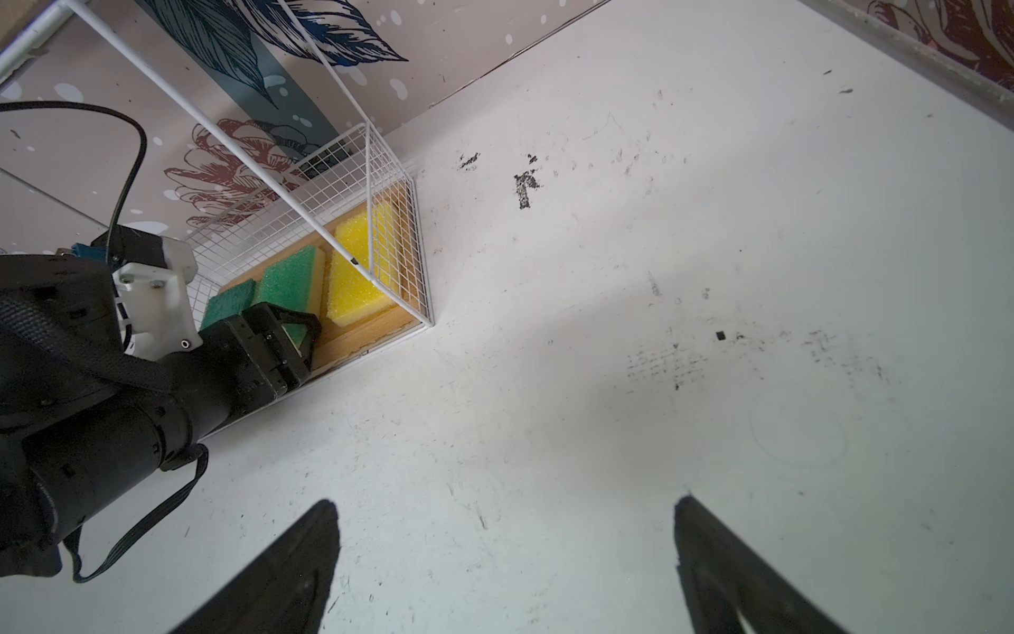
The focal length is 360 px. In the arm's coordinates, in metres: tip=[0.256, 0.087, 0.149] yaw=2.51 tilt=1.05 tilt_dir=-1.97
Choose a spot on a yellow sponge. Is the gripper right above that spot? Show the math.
Yellow sponge: at (357, 298)
Where the gripper would land: (592, 527)
Offset right in the image: about -0.184 m
Offset up in the image: about 0.172 m
Image right, in the arm's axes = (cos(yaw), sin(yaw)) = (cos(2.51), sin(2.51)) = (-0.807, 0.590)
Image up, in the arm's axes = (-sin(yaw), cos(yaw)) = (-0.590, -0.807)
Move = offset right * image right + offset up * image up = -0.184 * (-0.807, 0.590) + 0.172 * (-0.590, -0.807) = (0.047, -0.247) m
New position = tip + move = (0.256, 0.087) + (0.047, -0.247) = (0.303, -0.160) m
Length of the move = sqrt(0.047^2 + (-0.247)^2) = 0.251 m
Lined up (within 0.02 m)? 0.251 >= 0.02, so no
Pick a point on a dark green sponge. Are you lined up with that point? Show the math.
Dark green sponge: at (234, 300)
Where the gripper would land: (592, 527)
Offset right in the image: about -0.368 m
Offset up in the image: about 0.214 m
Image right, in the arm's axes = (cos(yaw), sin(yaw)) = (cos(2.51), sin(2.51)) = (-0.807, 0.590)
Image up, in the arm's axes = (-sin(yaw), cos(yaw)) = (-0.590, -0.807)
Move = offset right * image right + offset up * image up = -0.368 * (-0.807, 0.590) + 0.214 * (-0.590, -0.807) = (0.171, -0.390) m
New position = tip + move = (0.256, 0.087) + (0.171, -0.390) = (0.427, -0.303) m
Length of the move = sqrt(0.171^2 + (-0.390)^2) = 0.426 m
Lined up (within 0.02 m)? 0.426 >= 0.02, so no
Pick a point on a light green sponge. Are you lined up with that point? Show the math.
Light green sponge: at (290, 287)
Where the gripper would land: (592, 527)
Offset right in the image: about -0.280 m
Offset up in the image: about 0.208 m
Image right, in the arm's axes = (cos(yaw), sin(yaw)) = (cos(2.51), sin(2.51)) = (-0.807, 0.590)
Image up, in the arm's axes = (-sin(yaw), cos(yaw)) = (-0.590, -0.807)
Move = offset right * image right + offset up * image up = -0.280 * (-0.807, 0.590) + 0.208 * (-0.590, -0.807) = (0.103, -0.333) m
New position = tip + move = (0.256, 0.087) + (0.103, -0.333) = (0.359, -0.246) m
Length of the move = sqrt(0.103^2 + (-0.333)^2) = 0.349 m
Lined up (within 0.02 m)? 0.349 >= 0.02, so no
